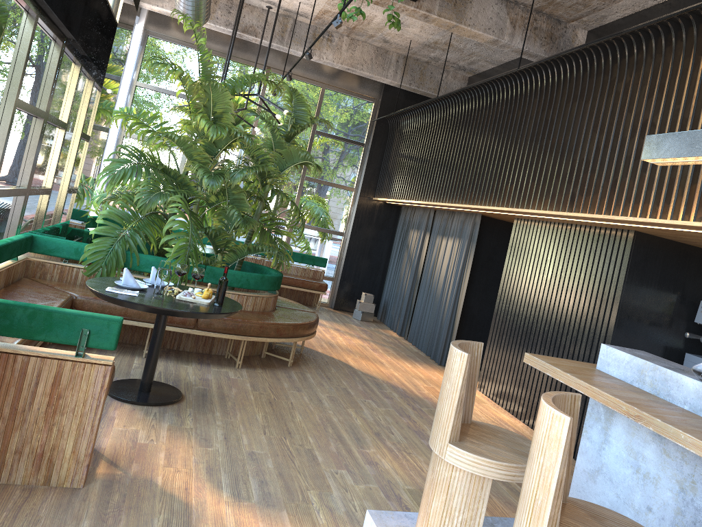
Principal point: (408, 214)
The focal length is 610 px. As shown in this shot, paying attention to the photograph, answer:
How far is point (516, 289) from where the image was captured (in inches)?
264

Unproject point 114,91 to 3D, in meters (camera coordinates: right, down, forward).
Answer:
(-3.08, -1.28, 6.34)

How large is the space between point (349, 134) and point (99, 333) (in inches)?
315

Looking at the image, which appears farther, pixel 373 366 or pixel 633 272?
pixel 373 366

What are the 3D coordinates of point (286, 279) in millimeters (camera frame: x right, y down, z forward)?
(-1976, 1049, 9851)

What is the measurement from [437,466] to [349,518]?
2.83 ft

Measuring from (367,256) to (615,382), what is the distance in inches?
304

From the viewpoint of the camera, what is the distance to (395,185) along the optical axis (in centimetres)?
978

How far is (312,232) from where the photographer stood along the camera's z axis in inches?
418

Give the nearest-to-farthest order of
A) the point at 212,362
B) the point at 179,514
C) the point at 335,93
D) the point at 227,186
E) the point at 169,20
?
1. the point at 179,514
2. the point at 212,362
3. the point at 227,186
4. the point at 169,20
5. the point at 335,93

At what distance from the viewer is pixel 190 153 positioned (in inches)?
248

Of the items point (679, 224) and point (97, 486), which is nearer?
point (97, 486)

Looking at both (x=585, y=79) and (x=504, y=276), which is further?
(x=504, y=276)

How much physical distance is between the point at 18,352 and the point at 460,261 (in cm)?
573

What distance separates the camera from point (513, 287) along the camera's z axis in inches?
267

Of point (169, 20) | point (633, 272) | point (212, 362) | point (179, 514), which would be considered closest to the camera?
point (179, 514)

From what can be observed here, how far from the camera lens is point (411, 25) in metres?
8.60

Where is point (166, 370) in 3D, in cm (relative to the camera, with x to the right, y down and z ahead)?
(-206, 132, 516)

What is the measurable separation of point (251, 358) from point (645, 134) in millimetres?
4249

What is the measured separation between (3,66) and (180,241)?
193 centimetres

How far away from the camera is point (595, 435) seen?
11.4ft

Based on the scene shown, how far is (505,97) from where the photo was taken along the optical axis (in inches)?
267

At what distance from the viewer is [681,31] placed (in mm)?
4421
